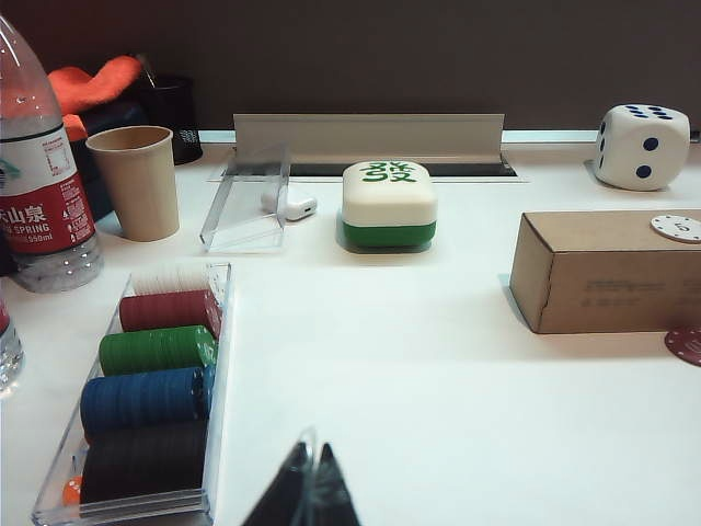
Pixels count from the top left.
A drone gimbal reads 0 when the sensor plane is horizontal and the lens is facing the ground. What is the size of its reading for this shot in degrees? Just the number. 59
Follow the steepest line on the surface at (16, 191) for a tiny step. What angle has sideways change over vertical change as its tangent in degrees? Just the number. 1
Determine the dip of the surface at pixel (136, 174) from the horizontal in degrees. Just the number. 83
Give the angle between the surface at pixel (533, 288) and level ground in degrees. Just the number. 88
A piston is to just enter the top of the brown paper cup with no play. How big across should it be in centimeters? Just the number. 6.0
